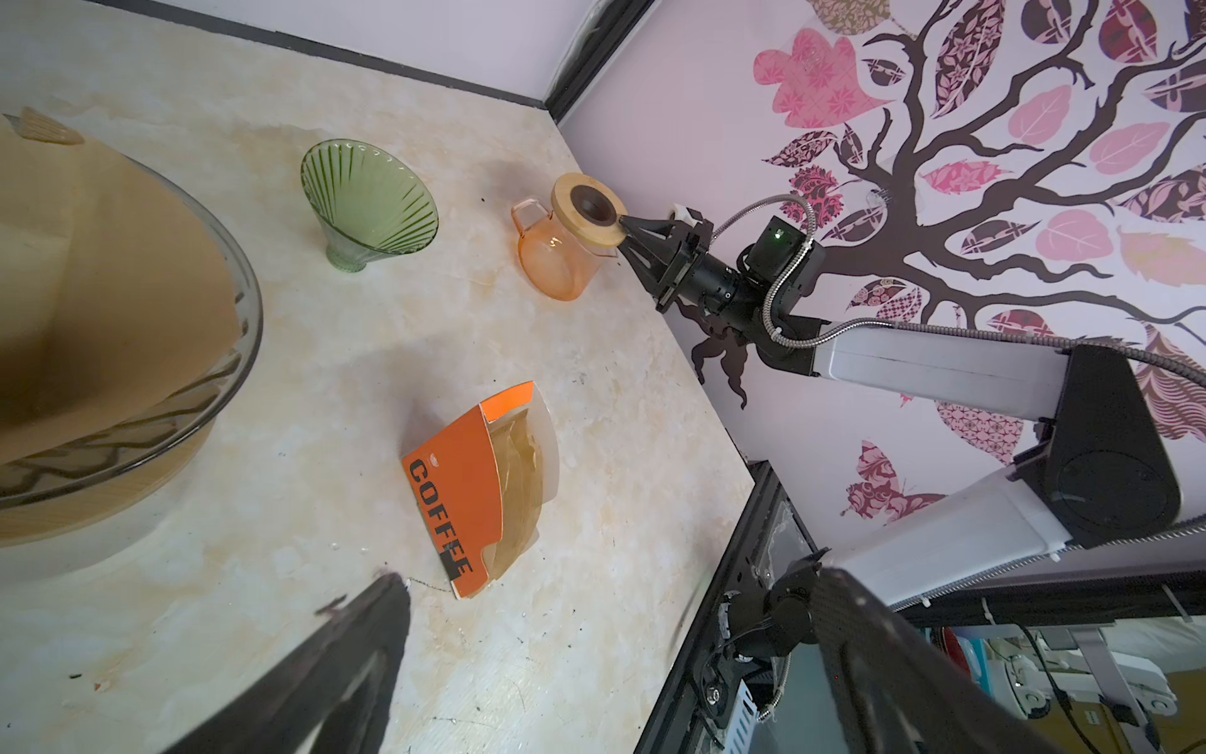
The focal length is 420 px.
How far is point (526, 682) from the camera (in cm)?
33.6
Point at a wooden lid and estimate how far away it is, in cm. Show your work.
Location: (588, 208)
Edges: (557, 180), (622, 240)
Size in pixels = √((622 − 557)² + (240 − 180)²) = 88 px
Physical size ≈ 9.8 cm
Depth = focal length × physical size ÷ size in pixels = 420 × 9.8 ÷ 88 = 46.8 cm
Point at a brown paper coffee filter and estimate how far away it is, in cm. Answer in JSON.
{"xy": [119, 320], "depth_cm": 14.8}
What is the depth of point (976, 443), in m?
0.604
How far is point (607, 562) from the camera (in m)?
0.438
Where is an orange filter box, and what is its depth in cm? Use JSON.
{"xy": [483, 469], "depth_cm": 27.7}
